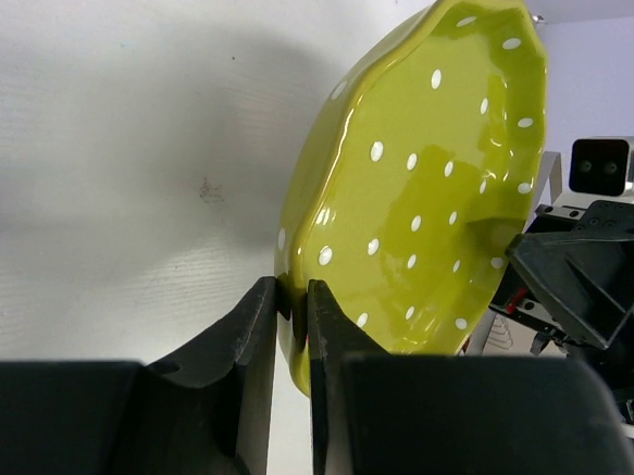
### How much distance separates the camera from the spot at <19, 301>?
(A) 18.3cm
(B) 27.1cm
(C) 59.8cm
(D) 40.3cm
A

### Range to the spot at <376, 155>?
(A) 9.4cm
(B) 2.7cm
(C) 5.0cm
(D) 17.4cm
D

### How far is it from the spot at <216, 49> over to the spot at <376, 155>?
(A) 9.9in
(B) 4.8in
B

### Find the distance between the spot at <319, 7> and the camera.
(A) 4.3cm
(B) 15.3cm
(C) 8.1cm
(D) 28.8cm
D

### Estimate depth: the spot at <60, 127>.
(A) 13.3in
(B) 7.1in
B

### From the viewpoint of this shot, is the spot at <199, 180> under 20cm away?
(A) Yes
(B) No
B

